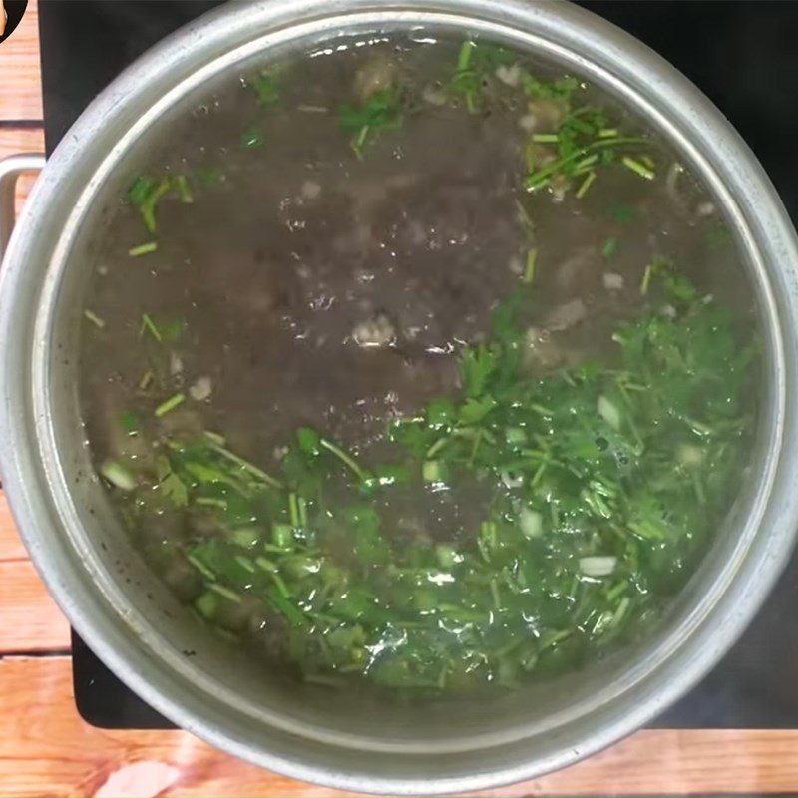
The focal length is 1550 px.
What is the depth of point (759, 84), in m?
0.510
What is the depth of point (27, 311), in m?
0.471
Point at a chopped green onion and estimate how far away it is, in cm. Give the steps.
Position in the image: (242, 462)
Endpoints: (205, 436), (281, 487)
Apparent span = √((281 - 205)² + (487 - 436)²) = 92 px
True span ≈ 2.9 cm
Depth = focal length × true span / apparent span = 1550 × 2.9 / 92 = 48.9 cm
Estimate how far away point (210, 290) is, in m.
0.486
